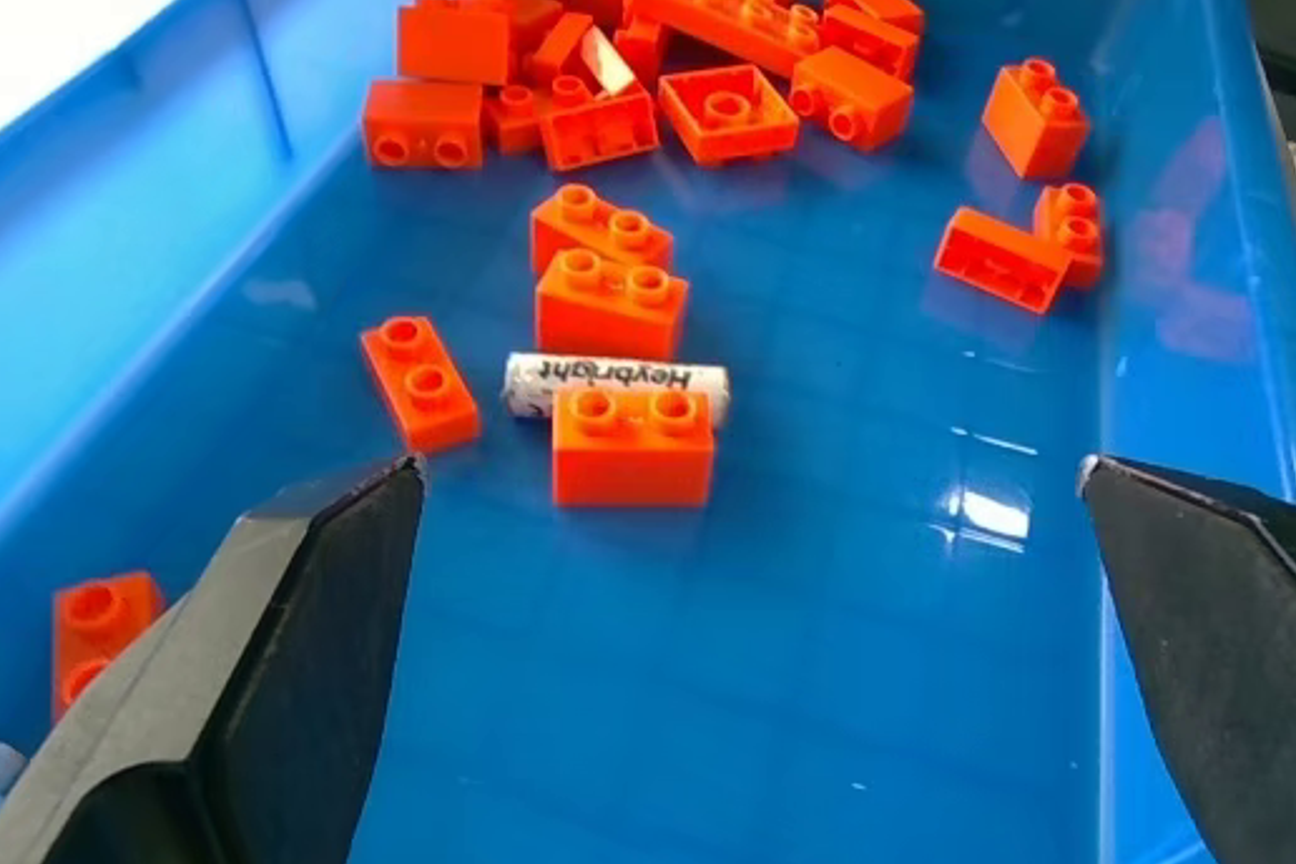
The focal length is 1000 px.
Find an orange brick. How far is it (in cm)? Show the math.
Location: (609, 310)
Edge pixels: (535, 298), (683, 309)
Span in the image = sqrt((683 - 535)**2 + (309 - 298)**2) = 148 px
Real span ~ 3.2 cm
Distance from the camera = focal length * real span / span in the image = 1000 * 3.2 / 148 = 21.6 cm
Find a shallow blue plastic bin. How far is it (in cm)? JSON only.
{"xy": [815, 719], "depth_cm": 17.4}
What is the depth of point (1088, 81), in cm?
32.0
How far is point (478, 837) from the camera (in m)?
0.16
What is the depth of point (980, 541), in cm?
20.2
